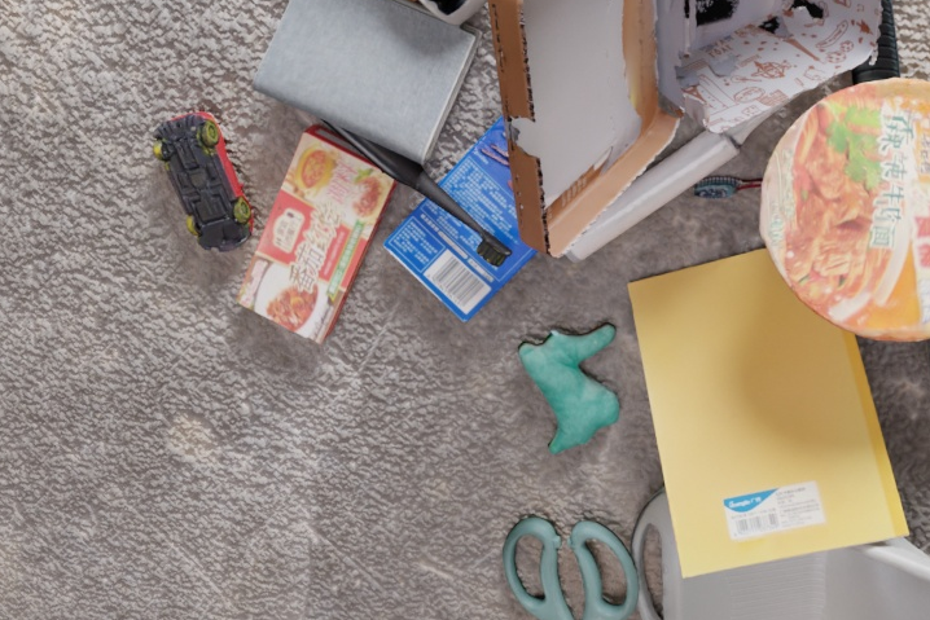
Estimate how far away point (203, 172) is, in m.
0.868
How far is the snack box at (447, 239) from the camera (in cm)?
84.4
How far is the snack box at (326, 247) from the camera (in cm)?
88.1
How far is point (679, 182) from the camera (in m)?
0.791
